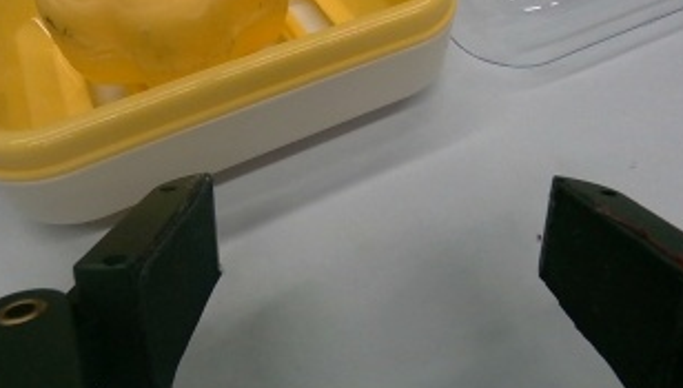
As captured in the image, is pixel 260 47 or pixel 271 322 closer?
pixel 271 322

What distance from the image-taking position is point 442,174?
135 millimetres

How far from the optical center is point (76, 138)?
0.10 meters

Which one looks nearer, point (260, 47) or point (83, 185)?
point (83, 185)

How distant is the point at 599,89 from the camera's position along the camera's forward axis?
0.15 metres

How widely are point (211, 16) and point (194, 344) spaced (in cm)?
7.7

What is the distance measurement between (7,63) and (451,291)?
0.443ft

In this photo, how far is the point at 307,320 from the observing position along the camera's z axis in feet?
0.37

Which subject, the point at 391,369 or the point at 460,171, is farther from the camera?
the point at 460,171

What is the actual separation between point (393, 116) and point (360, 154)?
1.8cm

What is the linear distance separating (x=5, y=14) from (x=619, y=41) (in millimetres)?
199

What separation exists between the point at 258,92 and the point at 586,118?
0.10 metres

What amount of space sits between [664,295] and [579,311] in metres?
0.02

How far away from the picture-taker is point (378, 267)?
119 millimetres

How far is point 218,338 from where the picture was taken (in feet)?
0.36

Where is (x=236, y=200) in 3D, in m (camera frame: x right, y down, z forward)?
(-0.029, 0.002, 0.131)

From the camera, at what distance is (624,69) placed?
0.16 m

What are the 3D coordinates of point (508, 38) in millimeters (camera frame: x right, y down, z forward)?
(58, -54, 166)

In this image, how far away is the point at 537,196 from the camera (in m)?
0.13

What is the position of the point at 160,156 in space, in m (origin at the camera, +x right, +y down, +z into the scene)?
(-0.042, -0.009, 0.111)

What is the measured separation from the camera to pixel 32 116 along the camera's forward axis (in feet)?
0.42
